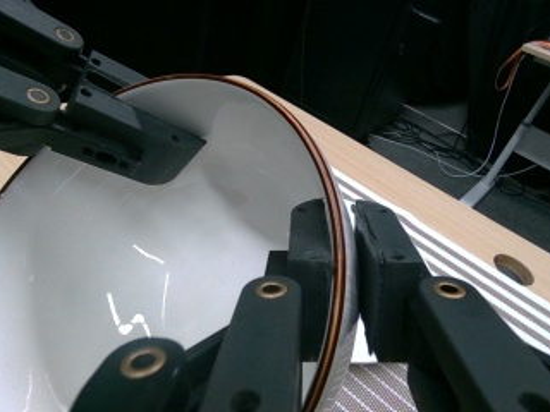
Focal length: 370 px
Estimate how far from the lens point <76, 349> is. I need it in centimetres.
About 13.3 cm
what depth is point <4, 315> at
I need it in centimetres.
About 12.6 cm
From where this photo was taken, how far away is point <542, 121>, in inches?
About 64.6 in
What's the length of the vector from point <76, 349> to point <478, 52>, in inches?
About 85.5 in
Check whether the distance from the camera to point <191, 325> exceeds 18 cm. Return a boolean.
False
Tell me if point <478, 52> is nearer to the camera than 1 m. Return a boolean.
False
